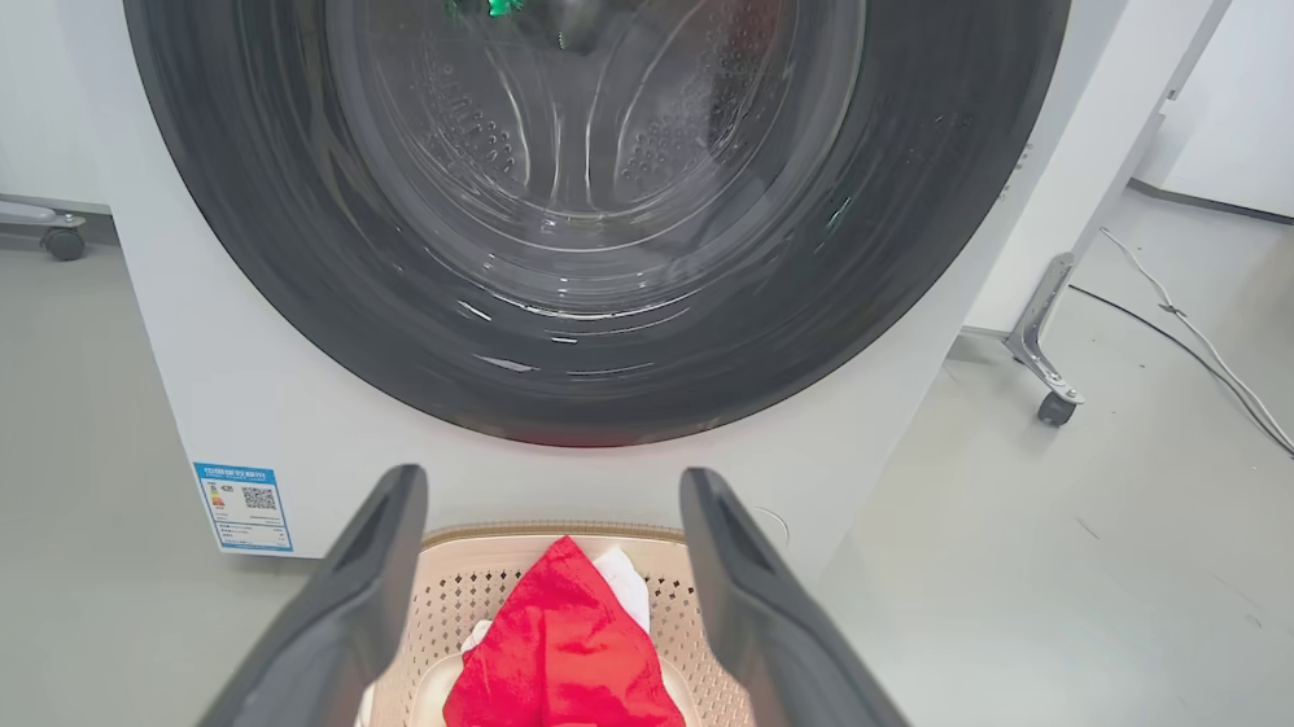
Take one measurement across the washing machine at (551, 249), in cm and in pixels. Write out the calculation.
True size ≈ 54.9 cm
Edges: (123, 249), (999, 249)
Size in pixels = 999 − 123 = 876 px
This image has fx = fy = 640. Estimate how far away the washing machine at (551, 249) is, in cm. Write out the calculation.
Distance from the camera = focal length × true size ÷ size in pixels = 640 × 54.9 ÷ 876 = 40.1 cm
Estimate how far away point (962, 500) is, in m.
0.787
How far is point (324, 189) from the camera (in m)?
0.363
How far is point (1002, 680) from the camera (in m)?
0.579
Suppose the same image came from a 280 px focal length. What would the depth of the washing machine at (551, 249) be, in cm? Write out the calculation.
Distance from the camera = focal length × true size ÷ size in pixels = 280 × 54.9 ÷ 876 = 17.5 cm
